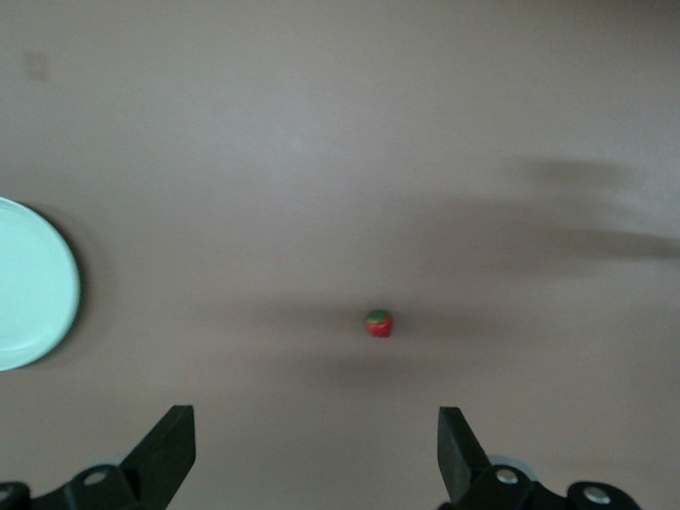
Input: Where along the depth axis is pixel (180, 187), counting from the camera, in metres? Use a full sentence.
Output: Looking through the camera, pixel (180, 187) is about 0.474 m away.
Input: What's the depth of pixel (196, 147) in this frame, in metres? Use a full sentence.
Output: The image puts pixel (196, 147) at a depth of 0.469 m.
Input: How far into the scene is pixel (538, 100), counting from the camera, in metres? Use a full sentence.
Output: The camera is separated from pixel (538, 100) by 0.488 m.
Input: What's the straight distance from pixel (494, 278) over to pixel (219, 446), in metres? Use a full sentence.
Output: The direct distance between pixel (494, 278) and pixel (219, 446) works out to 0.405 m.
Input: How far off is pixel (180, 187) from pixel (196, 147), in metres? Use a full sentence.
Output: In the real scene, pixel (196, 147) and pixel (180, 187) are separated by 0.050 m, point to point.
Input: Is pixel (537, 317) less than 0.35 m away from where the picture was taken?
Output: no
